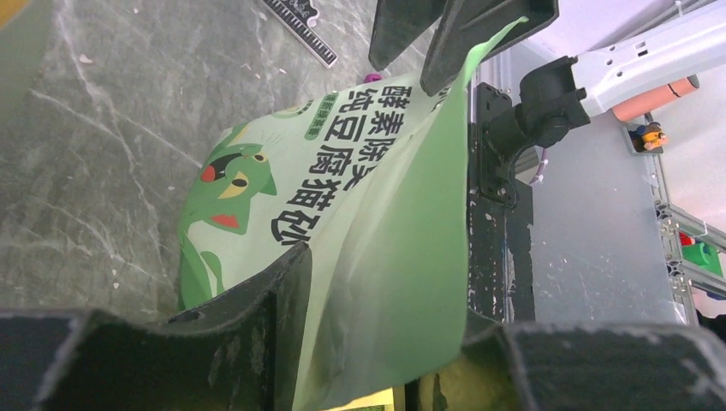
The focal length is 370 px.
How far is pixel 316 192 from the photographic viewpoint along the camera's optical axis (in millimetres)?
245

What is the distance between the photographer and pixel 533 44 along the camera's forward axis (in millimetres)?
716

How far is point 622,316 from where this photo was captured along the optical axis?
1.944ft

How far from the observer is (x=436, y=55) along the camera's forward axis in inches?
7.70

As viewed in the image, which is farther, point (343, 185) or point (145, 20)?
point (145, 20)

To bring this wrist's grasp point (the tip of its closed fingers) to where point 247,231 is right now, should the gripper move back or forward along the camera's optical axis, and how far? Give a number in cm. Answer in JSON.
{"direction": "forward", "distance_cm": 8.6}

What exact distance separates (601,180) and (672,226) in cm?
22.2

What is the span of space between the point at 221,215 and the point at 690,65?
0.470m

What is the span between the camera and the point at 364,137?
0.885 feet

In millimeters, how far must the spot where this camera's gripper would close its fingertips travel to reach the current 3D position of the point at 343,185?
102

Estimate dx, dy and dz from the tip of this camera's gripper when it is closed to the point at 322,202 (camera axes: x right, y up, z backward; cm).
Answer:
(-1.9, 2.1, -8.8)

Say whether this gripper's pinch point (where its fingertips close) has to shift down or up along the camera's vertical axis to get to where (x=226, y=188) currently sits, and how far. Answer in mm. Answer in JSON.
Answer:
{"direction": "up", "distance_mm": 31}

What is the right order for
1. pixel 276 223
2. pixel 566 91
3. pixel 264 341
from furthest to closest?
1. pixel 566 91
2. pixel 276 223
3. pixel 264 341

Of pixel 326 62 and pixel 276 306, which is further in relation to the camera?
pixel 326 62

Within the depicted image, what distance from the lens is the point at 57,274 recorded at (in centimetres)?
28.1

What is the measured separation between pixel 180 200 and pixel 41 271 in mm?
111

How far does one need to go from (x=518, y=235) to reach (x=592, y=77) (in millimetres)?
222

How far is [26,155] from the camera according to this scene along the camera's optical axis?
29.3cm

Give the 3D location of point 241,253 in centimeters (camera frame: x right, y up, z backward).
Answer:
(-7.4, -2.8, -22.7)

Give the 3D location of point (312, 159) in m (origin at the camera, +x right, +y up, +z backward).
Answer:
(-0.036, 0.035, -0.268)

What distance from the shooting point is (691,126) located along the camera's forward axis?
1273mm

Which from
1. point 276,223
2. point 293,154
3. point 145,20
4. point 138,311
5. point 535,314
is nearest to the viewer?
point 276,223

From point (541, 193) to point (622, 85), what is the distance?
21.6 centimetres

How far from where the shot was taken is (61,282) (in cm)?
28.0

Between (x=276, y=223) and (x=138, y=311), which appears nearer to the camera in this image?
(x=276, y=223)

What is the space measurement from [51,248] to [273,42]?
306 millimetres

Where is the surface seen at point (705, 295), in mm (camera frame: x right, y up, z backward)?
(786, -202, -839)
